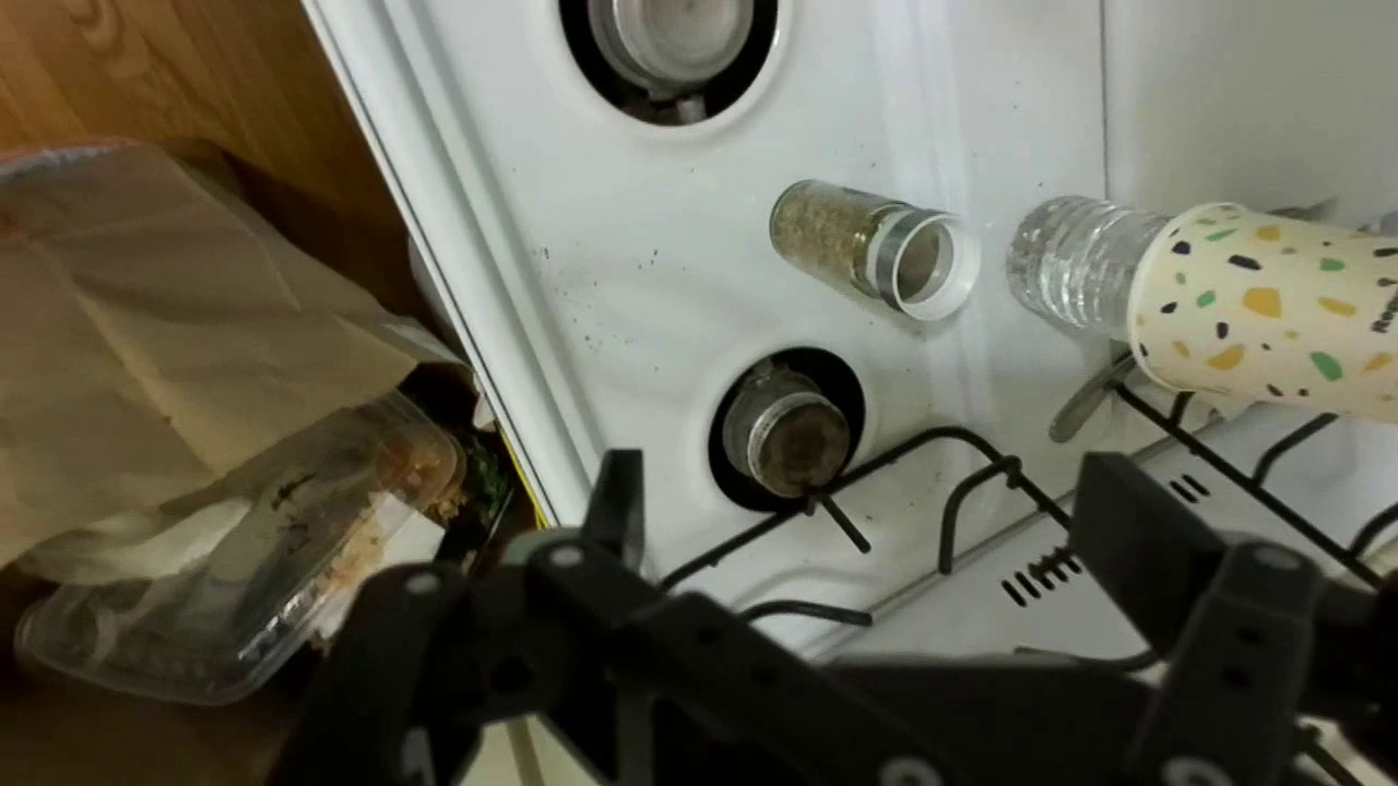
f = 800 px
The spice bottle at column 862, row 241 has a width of 0.043 metres.
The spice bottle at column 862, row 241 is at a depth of 0.341 metres.
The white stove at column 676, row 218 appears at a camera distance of 0.382 metres.
